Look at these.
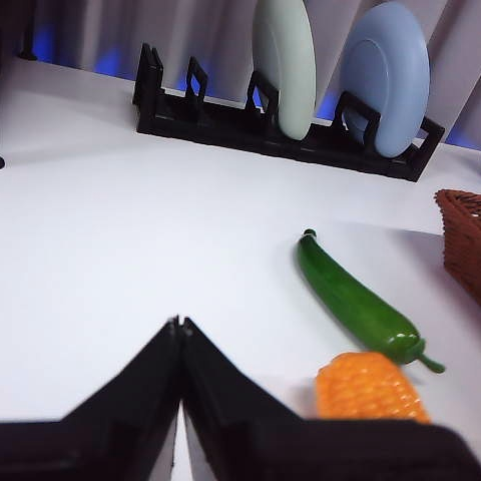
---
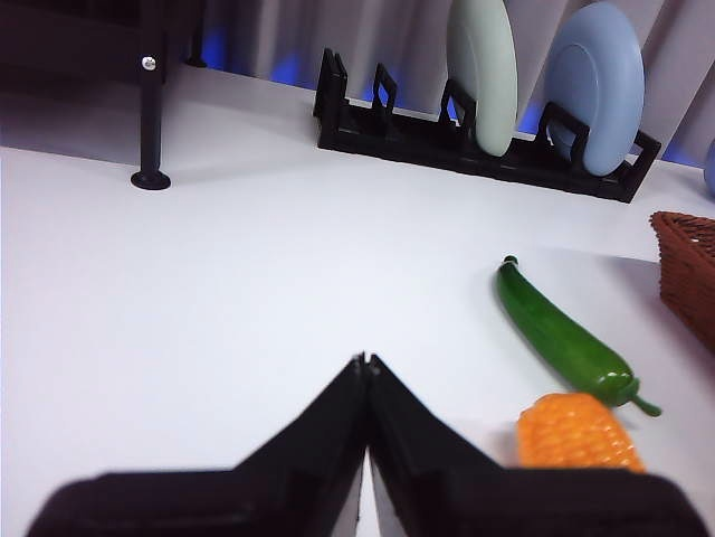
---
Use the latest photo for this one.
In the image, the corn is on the right.
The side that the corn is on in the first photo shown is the right.
